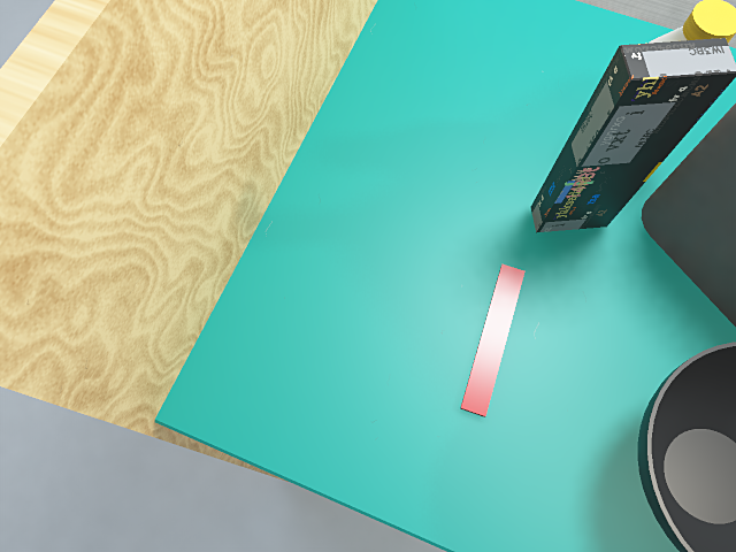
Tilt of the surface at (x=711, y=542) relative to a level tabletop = 48°
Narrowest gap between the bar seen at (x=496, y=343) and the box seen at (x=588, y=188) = 3.8 cm
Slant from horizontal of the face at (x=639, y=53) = 0°
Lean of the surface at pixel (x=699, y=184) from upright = 0°
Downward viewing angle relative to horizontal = 69°
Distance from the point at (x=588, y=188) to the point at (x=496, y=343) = 13.0 cm
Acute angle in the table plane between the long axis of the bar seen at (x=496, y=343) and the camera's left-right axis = 71°
